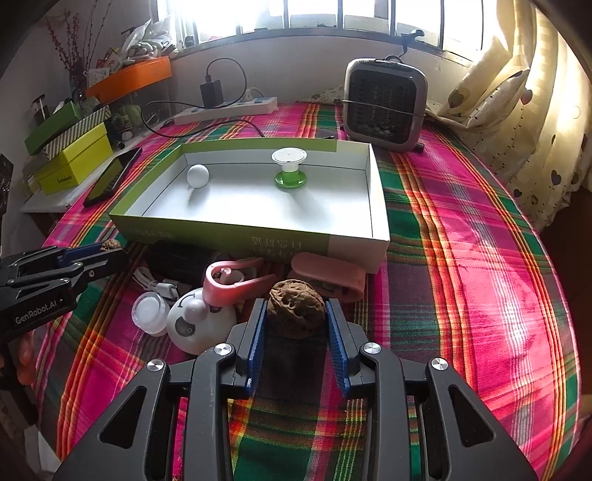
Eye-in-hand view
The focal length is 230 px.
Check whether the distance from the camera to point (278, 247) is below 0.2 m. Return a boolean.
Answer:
true
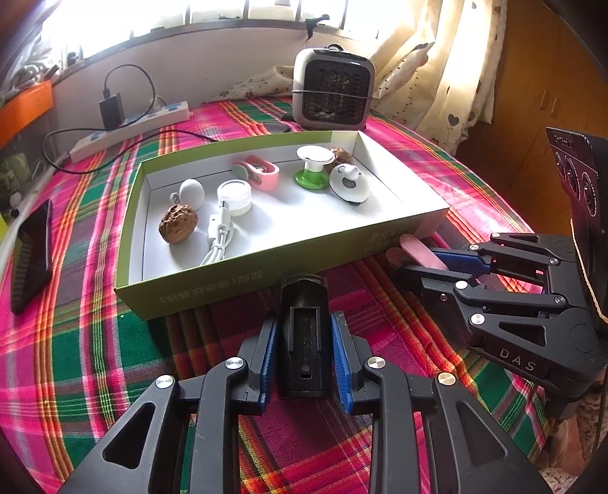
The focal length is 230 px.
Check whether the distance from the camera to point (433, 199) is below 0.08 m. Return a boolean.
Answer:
false
